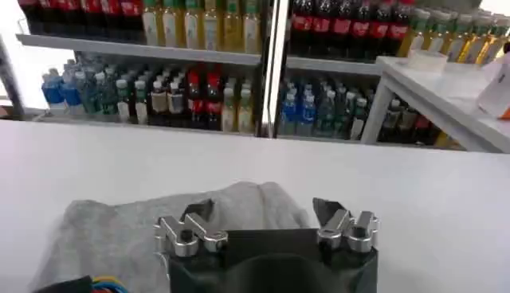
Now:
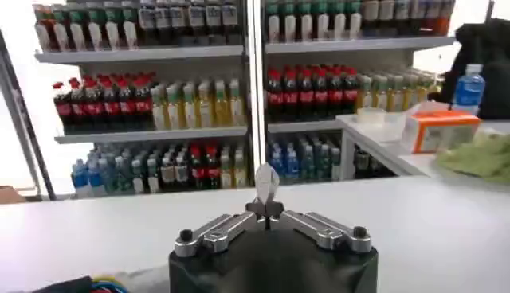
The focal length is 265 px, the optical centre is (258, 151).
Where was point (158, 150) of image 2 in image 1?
[150, 71]
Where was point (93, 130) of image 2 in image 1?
[67, 33]
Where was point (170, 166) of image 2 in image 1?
[162, 92]
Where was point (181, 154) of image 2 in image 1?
[176, 80]
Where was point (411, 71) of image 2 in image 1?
[480, 12]
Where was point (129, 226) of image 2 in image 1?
[49, 183]
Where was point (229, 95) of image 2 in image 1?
[244, 10]
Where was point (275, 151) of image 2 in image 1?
[289, 92]
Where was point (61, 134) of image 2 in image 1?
[26, 33]
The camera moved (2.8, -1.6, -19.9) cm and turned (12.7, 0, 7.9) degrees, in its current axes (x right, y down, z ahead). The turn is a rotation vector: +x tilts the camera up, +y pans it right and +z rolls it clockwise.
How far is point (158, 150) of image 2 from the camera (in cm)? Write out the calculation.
In image 1: (150, 71)
Lens distortion: small
Corrected for the turn = (150, 71) rotated by (-12.7, 0, -7.9) degrees = (148, 147)
Shift in x = 148 − 158 = -10 px
Pixels from centre = 148 − 258 = -110 px
Depth = (focal length × move right − pixels from centre × move ahead) / shift = (265 × 2.8 − (-110) × (-19.9)) / (-10) = (742 − 2189) / (-10) = -1447 / (-10) = 144.7 cm
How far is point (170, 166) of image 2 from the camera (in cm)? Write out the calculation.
In image 1: (162, 92)
Lens distortion: small
Corrected for the turn = (162, 92) rotated by (-12.7, 0, -7.9) degrees = (161, 165)
Shift in x = 161 − 170 = -9 px, too small to triangulate
Depth ≈ 128.6 cm
